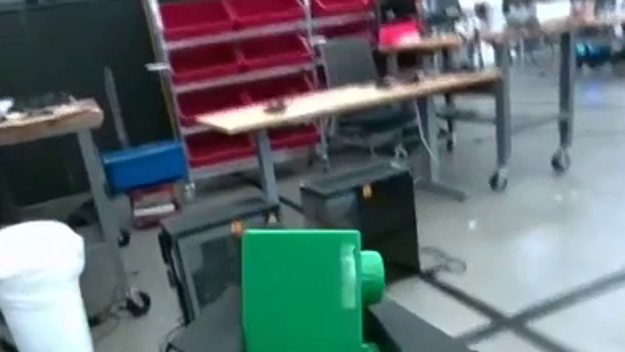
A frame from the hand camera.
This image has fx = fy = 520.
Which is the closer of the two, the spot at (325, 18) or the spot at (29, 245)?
the spot at (29, 245)
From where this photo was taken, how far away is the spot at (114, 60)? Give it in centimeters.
about 381 centimeters
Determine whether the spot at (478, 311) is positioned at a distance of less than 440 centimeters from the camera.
yes
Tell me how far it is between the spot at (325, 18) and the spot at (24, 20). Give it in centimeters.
about 221 centimeters
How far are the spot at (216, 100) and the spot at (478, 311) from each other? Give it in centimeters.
about 260 centimeters
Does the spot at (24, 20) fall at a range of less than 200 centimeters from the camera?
no
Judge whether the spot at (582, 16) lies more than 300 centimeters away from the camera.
yes
